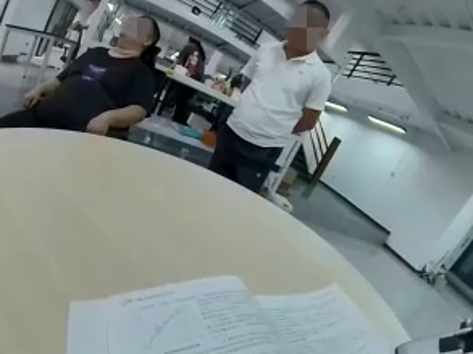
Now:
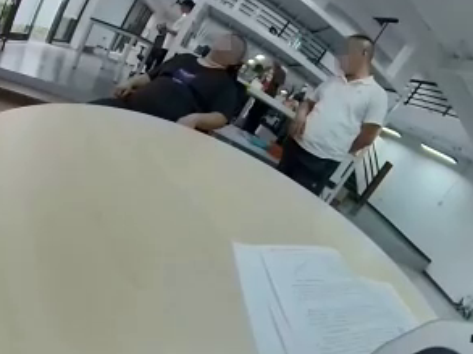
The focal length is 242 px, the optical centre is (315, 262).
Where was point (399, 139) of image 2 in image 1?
[345, 113]
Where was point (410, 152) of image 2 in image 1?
[358, 125]
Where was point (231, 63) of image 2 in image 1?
[143, 48]
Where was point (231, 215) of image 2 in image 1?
[94, 249]
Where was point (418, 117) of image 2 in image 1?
[363, 89]
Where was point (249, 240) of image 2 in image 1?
[110, 284]
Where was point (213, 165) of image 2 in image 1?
[96, 176]
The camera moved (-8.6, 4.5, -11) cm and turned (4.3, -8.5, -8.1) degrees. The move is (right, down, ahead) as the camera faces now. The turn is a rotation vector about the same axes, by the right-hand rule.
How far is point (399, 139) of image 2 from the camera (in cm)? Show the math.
Same point in image 1: (345, 113)
Lens distortion: too large to triangulate
Depth ≈ 604.6 cm
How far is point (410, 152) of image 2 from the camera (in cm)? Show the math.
Same point in image 1: (358, 125)
Lens distortion: too large to triangulate
Depth ≈ 574.2 cm
